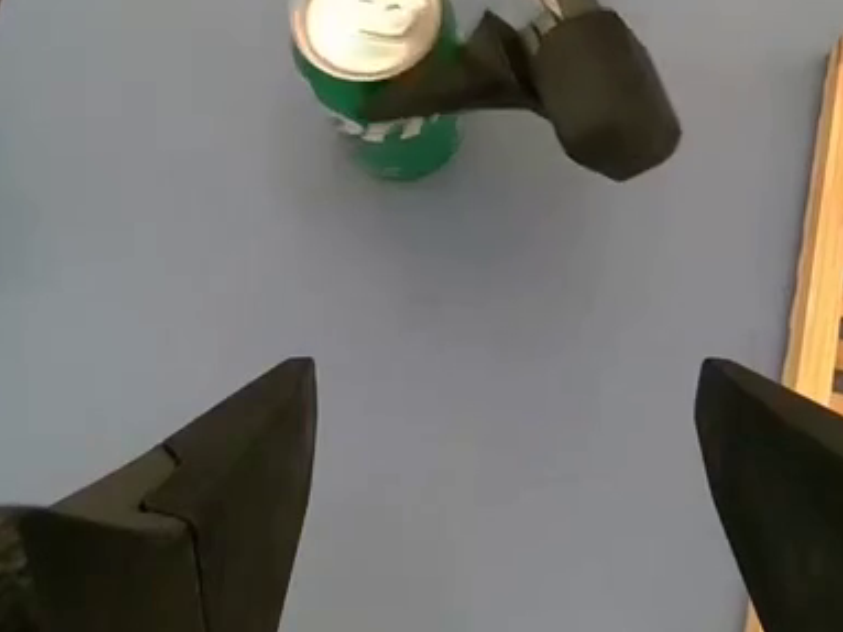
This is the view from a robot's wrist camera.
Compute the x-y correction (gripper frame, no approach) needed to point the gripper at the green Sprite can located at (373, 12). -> 3.6 centimetres left; 5.3 centimetres up
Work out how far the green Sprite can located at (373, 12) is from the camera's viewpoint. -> 25.7 centimetres
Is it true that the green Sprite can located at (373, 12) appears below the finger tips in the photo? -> no
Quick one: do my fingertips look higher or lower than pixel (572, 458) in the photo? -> higher
